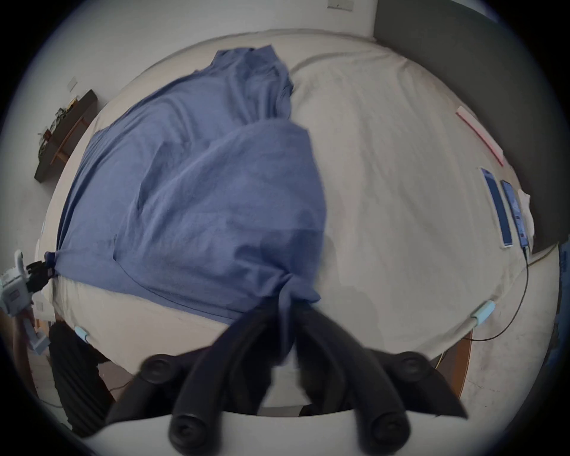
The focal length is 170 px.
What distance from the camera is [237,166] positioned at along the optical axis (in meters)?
0.147

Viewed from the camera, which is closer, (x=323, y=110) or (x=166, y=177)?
(x=166, y=177)

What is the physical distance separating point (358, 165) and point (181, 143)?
21.2 centimetres

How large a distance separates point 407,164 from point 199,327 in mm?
277

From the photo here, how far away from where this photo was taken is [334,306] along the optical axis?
0.391ft

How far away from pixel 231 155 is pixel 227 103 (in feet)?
0.435

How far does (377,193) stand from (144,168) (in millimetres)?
287

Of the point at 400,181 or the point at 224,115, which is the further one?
the point at 224,115

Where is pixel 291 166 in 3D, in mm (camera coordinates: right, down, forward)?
(6, -55, 143)

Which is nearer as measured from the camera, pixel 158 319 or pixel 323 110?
pixel 158 319

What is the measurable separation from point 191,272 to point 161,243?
4.6 centimetres

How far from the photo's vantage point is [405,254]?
0.413ft

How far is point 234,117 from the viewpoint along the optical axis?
0.604ft

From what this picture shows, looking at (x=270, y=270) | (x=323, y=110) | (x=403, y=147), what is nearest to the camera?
(x=270, y=270)

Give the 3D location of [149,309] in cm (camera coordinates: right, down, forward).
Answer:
(-14.8, 8.8, 13.2)

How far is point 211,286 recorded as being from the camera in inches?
4.96

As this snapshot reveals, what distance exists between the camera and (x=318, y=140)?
16.6cm

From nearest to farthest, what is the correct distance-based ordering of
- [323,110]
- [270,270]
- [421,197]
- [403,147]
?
[270,270], [421,197], [403,147], [323,110]

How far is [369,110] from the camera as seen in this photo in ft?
0.608

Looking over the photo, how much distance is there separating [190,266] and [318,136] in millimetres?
183

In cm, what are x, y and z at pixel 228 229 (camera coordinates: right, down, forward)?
(-4.5, 0.1, 13.1)

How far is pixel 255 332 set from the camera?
7.0 centimetres

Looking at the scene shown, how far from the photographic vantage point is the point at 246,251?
0.405 ft
